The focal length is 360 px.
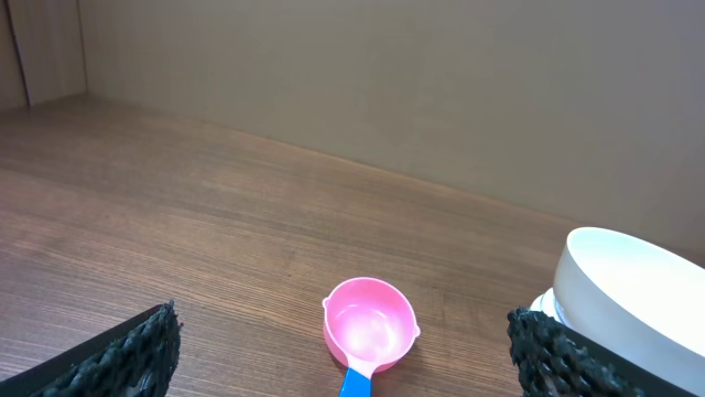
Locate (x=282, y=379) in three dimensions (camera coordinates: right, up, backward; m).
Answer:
(-0.050, -0.129, -0.256)

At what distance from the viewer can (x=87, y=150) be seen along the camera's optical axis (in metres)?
0.45

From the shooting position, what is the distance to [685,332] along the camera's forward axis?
1.097 ft

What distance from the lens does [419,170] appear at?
0.63 m

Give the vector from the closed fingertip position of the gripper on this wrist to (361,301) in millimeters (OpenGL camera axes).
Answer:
(9, -55, -218)

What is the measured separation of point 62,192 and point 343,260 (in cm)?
30.5

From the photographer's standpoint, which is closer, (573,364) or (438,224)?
(573,364)

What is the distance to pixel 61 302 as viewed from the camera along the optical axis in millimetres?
266

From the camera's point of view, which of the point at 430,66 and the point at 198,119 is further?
the point at 198,119

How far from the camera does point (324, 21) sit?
0.54 meters

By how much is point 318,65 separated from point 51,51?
41.0 cm

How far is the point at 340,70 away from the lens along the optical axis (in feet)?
1.86

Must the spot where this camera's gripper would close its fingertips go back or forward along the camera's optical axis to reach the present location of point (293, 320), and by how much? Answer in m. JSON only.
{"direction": "forward", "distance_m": 0.208}

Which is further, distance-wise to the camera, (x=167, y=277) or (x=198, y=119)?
(x=198, y=119)

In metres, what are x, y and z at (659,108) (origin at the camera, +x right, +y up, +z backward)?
(0.458, 0.136, -0.528)

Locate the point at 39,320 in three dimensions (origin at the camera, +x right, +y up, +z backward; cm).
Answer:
(-22.2, -8.5, -25.0)

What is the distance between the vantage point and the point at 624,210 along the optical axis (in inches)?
23.86

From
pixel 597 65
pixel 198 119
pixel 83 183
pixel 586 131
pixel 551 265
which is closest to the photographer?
pixel 83 183

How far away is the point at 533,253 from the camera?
0.50m

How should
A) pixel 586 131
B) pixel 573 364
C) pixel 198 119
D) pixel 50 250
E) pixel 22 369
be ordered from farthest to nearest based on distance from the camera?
pixel 198 119 → pixel 586 131 → pixel 50 250 → pixel 22 369 → pixel 573 364

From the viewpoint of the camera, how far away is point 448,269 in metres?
0.42

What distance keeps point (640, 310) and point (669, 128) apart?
1.134 ft

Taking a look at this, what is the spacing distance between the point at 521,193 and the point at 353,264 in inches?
15.07

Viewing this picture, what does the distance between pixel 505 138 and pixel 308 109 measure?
12.87 inches

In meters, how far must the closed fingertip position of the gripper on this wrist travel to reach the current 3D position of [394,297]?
0.22

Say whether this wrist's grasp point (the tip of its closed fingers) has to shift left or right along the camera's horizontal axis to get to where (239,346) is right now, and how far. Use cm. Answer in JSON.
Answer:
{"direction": "left", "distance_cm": 8.5}

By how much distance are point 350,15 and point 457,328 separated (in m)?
0.45
